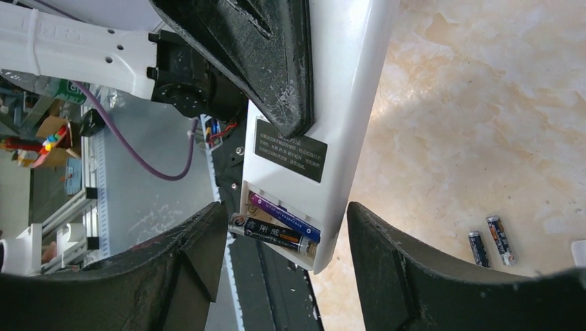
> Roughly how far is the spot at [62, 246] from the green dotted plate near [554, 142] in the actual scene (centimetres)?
Not found.
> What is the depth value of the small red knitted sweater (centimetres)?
No small red knitted sweater visible.
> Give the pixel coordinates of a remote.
[338, 103]
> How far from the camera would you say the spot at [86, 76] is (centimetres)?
32 centimeters.
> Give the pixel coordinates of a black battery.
[273, 235]
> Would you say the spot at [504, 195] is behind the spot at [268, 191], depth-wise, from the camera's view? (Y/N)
Y.
